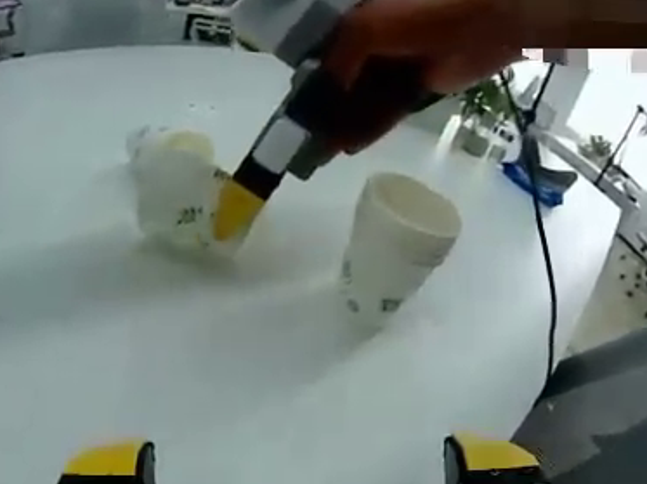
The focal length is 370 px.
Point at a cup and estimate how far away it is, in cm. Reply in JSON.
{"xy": [408, 226], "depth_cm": 21.1}
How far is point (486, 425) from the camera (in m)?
0.245
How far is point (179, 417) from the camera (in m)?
0.198
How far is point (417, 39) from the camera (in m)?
0.161
